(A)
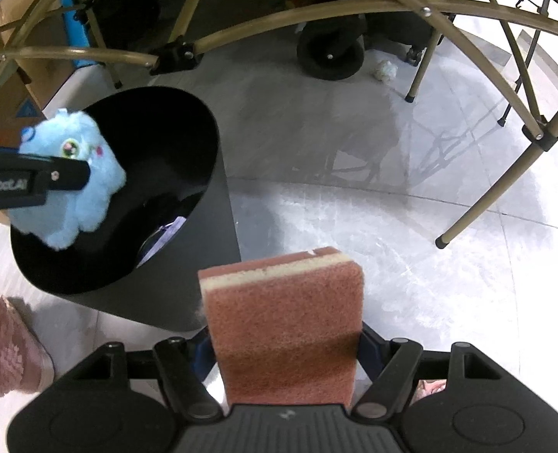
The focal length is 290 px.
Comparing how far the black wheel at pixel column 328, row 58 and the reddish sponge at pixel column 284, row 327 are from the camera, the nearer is the reddish sponge.
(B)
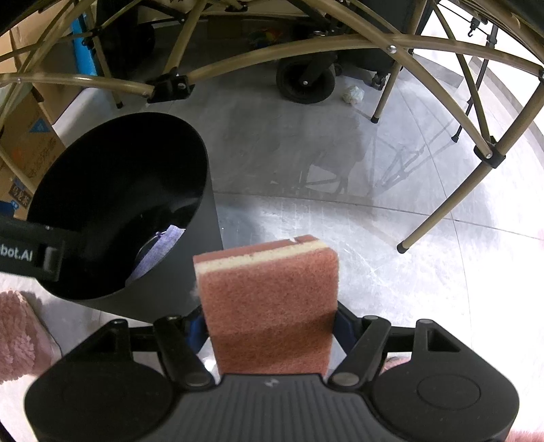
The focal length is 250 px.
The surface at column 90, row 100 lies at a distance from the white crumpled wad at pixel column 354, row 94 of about ninety-seven centimetres.
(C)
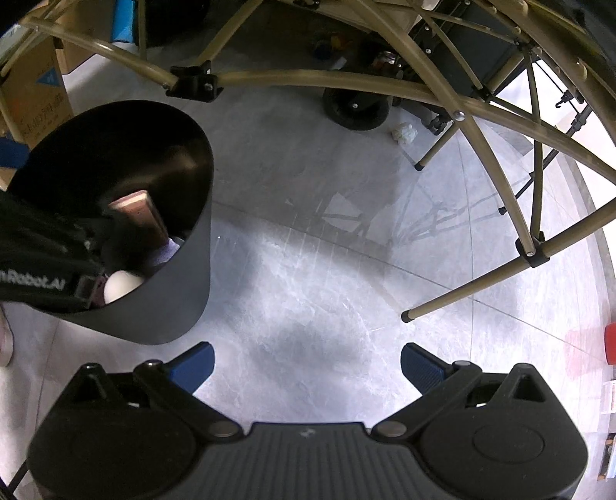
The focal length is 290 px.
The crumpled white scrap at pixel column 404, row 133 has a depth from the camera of sixty-eight centimetres.
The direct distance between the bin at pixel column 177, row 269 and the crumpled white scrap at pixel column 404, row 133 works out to seventy-two centimetres.
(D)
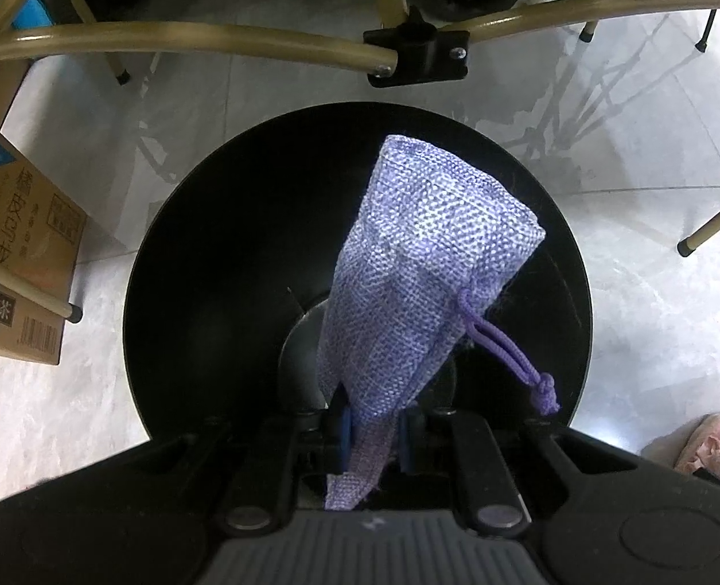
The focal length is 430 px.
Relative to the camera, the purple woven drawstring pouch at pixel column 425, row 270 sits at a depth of eleven centimetres.
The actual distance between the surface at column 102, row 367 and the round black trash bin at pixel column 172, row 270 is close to thirty-four centimetres.
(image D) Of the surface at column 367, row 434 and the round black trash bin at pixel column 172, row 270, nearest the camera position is the surface at column 367, row 434.
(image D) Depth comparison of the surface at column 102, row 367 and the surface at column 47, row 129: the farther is the surface at column 47, row 129.
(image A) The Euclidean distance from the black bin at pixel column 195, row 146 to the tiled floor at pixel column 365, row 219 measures thirty-three centimetres.
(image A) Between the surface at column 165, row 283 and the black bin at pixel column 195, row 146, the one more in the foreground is the surface at column 165, row 283.
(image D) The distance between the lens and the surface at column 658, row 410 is forty-one centimetres.
